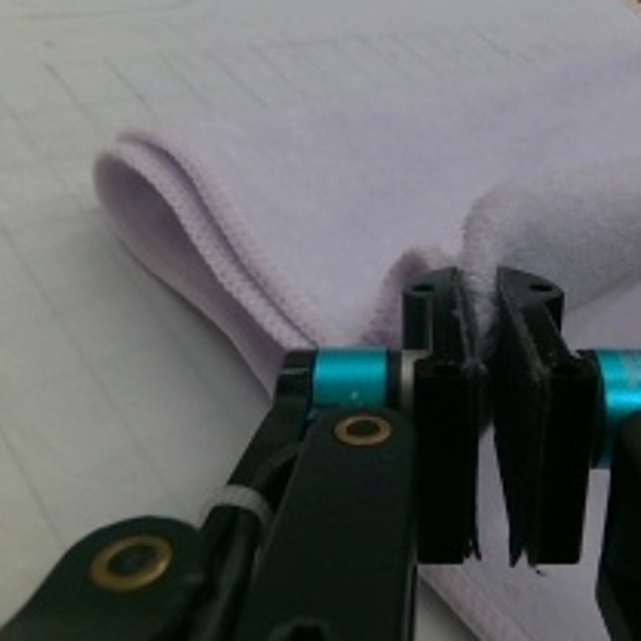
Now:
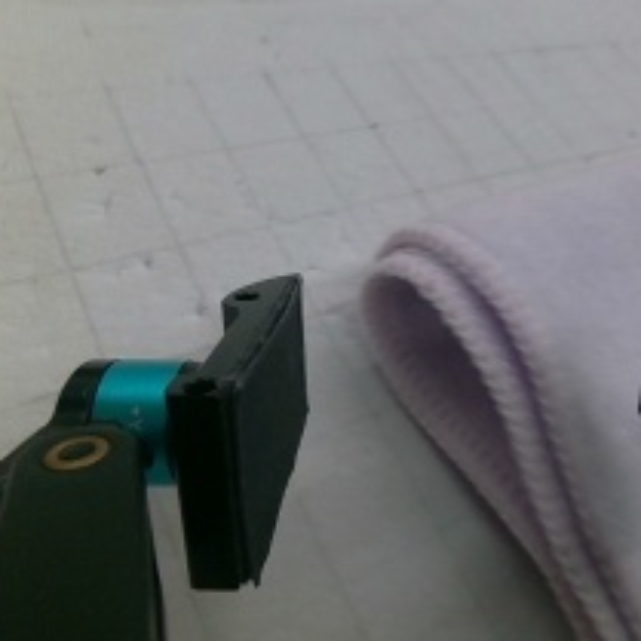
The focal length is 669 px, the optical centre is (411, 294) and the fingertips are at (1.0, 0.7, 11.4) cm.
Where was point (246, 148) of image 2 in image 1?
[30, 114]
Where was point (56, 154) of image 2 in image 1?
out of view
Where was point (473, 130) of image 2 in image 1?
[229, 98]
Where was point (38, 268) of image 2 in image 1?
out of view
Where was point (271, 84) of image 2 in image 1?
[53, 72]
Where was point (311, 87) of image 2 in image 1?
[88, 73]
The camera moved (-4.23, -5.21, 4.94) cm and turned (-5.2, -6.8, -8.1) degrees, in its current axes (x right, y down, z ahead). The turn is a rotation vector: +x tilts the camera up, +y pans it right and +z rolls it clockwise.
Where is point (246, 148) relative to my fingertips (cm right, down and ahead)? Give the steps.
In image 1: (30, 114)
Lens distortion: small
Corrected for the turn = (30, 114) rotated by (5.2, 6.8, 8.1) degrees = (151, 14)
Parallax in y = 14 - 148 = -134 px
Pixels from centre = 14 - 294 = -280 px
Depth = (focal length * move down - pixels from centre * move ahead) / parallax = (669 * (-5.21) - (-280) * 4.94) / (-134) = (-3485.49 - (-1383.2)) / (-134) = -2102.29 / (-134) = 15.7 cm
Right of the camera = (x - centre x) * depth / focal length = (246 - 411) * 15.7 / 669 = -3.9 cm
Down from the camera = (y - centre y) * depth / focal length = (148 - 294) * 15.7 / 669 = -3.4 cm
From the fingertips = (right, down, depth) - fingertips = (-3.9, -3.4, 15.7) - (1.0, 0.7, 11.4) = (-4.9, -4.1, 4.3) cm
If I closed now, would that point be between the fingertips? no
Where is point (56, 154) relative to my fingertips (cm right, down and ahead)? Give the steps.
In image 1: out of view, so can't triangulate
Estimated depth: about 13.6 cm
Right of the camera = (x - centre x) * depth / focal length = (56 - 411) * 13.6 / 669 = -7.2 cm
Down from the camera = (y - centre y) * depth / focal length = (154 - 294) * 13.6 / 669 = -2.8 cm
From the fingertips = (right, down, depth) - fingertips = (-7.2, -2.8, 13.6) - (1.0, 0.7, 11.4) = (-8.2, -3.5, 2.2) cm
If I closed now, would that point be between the fingertips? no
